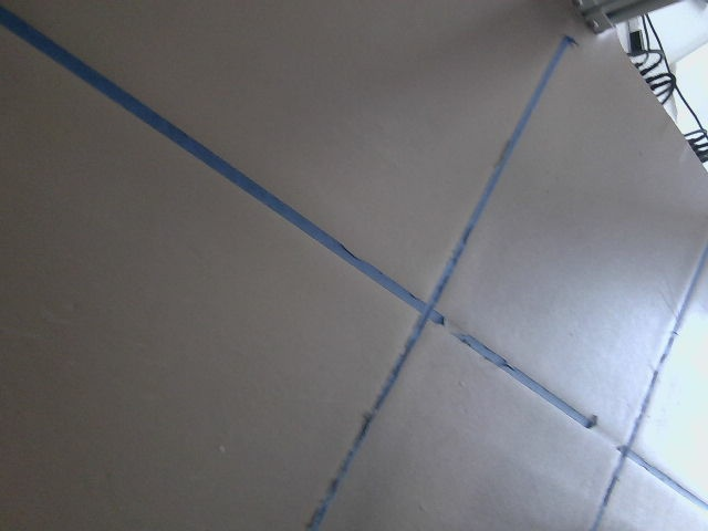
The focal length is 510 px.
Operator: Depth to the point at [565, 377], please. Roughly is fine.
Robot: Maybe 23 inches.
Operator: What's the camera's distance to the point at [520, 351]? Roughly is fine.
Robot: Somewhere near 22 inches.
Operator: camera to the point at [313, 132] distance pls
Roughly is fine.
Robot: Close to 16 inches.
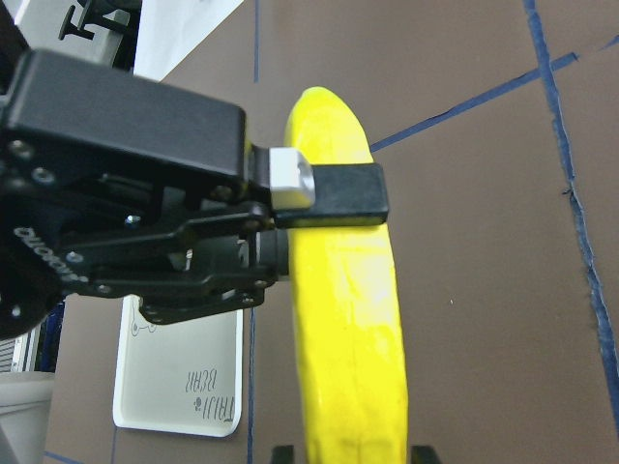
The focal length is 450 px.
Operator: Depth to the point at [107, 362], please. Roughly is fine.
Robot: Maybe 35 inches.
Operator: What's the camera's distance to the point at [589, 132]? Roughly is fine.
Robot: Somewhere near 13 inches.
Operator: camera to the point at [368, 207] distance pls
Roughly is fine.
Robot: Close to 6 inches.
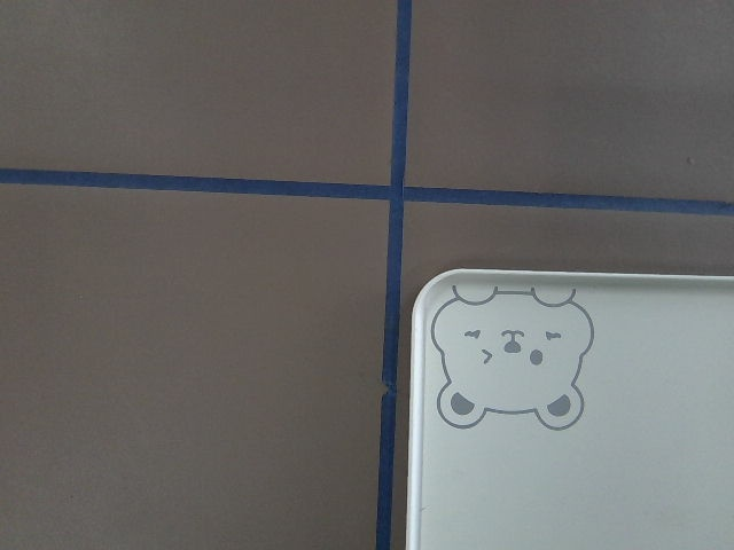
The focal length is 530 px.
Operator: Depth to the point at [196, 336], please. Roughly is fine.
Robot: Maybe 14 inches.
Operator: What's the camera's distance to the point at [43, 262]? Roughly is fine.
Robot: Somewhere near 14 inches.
Operator: camera to the point at [665, 64] distance pls
Roughly is fine.
Robot: Close to 15 inches.
